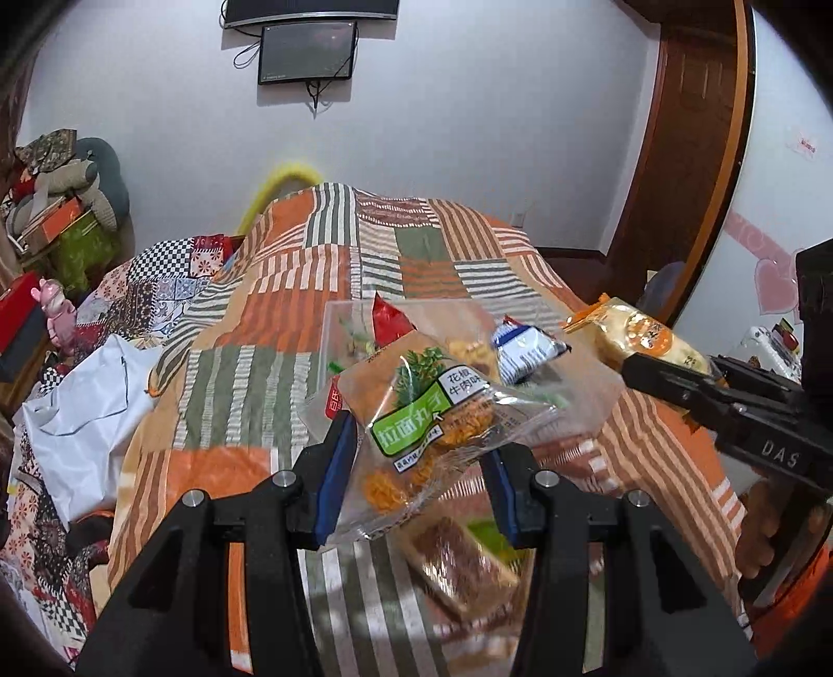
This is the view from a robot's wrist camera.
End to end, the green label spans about 0.026 meters.
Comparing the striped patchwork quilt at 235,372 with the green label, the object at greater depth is the striped patchwork quilt.
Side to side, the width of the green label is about 0.010 meters.
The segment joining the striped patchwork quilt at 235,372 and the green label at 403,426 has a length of 0.270 meters.
